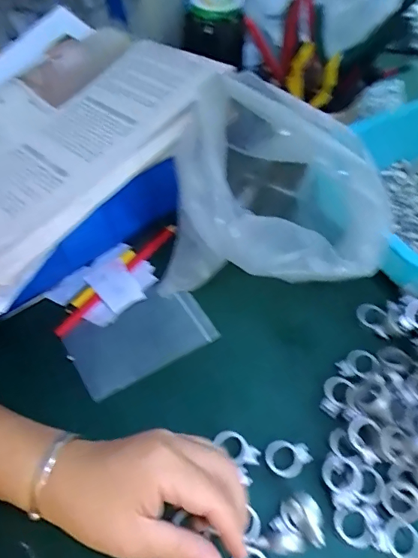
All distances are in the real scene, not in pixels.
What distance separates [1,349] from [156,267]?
0.17 m

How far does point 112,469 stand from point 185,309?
0.641 ft

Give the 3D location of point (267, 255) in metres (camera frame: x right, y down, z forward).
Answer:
(0.043, -0.017, 0.325)

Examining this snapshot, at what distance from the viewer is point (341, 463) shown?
1.105 ft

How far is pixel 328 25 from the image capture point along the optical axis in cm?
51.9

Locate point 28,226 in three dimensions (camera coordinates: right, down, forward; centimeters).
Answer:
(-13.9, -4.0, 34.0)

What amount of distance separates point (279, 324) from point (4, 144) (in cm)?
30.5

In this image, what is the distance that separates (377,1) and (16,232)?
18.94 inches

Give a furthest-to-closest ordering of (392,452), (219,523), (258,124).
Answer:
(258,124)
(392,452)
(219,523)

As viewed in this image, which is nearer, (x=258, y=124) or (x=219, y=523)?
(x=219, y=523)

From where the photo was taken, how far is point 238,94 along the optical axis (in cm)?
36.0

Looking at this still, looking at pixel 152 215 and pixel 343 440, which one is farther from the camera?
pixel 152 215

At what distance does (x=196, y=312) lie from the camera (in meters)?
0.43

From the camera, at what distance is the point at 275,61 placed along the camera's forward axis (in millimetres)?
468

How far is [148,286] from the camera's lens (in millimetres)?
444

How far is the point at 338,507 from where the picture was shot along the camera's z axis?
0.32m

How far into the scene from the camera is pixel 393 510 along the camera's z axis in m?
0.32

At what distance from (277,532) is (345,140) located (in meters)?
0.30

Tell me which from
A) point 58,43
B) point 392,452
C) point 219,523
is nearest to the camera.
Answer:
point 219,523

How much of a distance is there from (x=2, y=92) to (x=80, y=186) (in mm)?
192

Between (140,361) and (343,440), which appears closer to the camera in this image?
(343,440)

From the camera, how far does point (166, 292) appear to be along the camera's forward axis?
439 millimetres

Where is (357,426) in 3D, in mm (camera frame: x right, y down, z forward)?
(115, 114, 341)
